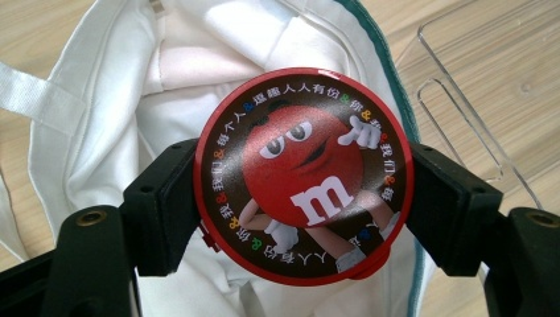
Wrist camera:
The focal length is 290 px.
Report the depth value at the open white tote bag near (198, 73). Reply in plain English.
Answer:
The z-distance from the camera to the open white tote bag near (198, 73) is 24.3 cm.
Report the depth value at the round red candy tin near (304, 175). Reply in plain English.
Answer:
The z-distance from the camera to the round red candy tin near (304, 175) is 7.4 cm.
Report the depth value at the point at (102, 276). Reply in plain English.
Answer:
The z-distance from the camera to the point at (102, 276) is 5.0 cm.
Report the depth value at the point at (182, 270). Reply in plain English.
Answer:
The z-distance from the camera to the point at (182, 270) is 18.0 cm.
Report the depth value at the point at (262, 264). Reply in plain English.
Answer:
The z-distance from the camera to the point at (262, 264) is 7.2 cm.
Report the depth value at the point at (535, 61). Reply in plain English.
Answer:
The z-distance from the camera to the point at (535, 61) is 28.9 cm.
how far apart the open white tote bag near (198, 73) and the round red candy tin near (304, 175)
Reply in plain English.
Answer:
Taking depth into account, the open white tote bag near (198, 73) and the round red candy tin near (304, 175) are 20.0 cm apart.
